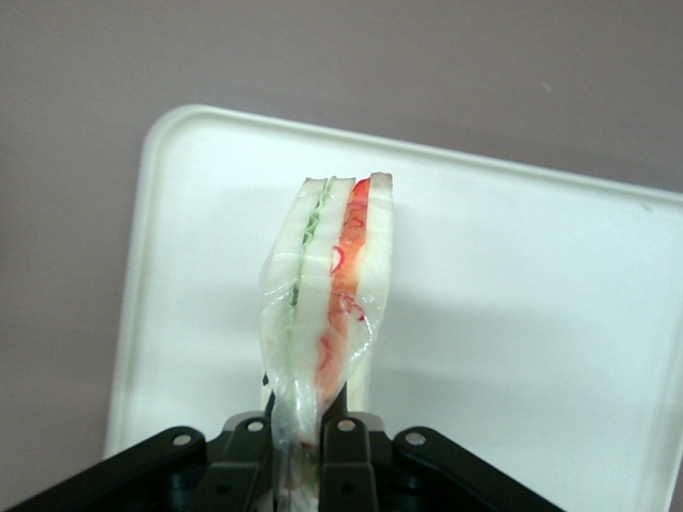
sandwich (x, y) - (329,288)
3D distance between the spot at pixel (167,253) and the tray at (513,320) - 231 mm
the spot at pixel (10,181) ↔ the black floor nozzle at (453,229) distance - Black floor nozzle not visible
